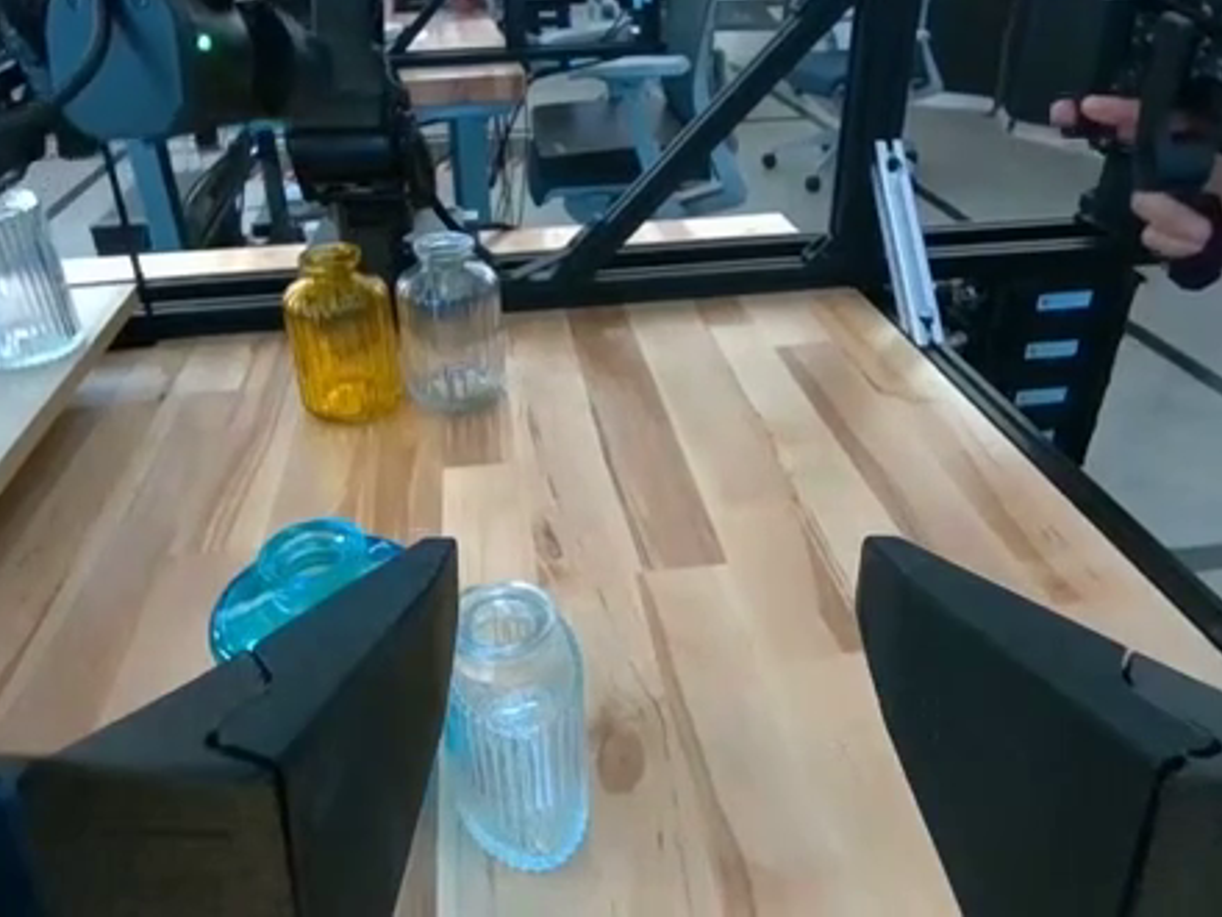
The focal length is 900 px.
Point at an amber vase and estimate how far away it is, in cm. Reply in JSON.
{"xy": [340, 304], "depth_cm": 51.4}
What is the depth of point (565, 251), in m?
0.672
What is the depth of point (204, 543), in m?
0.444
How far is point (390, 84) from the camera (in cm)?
57.2
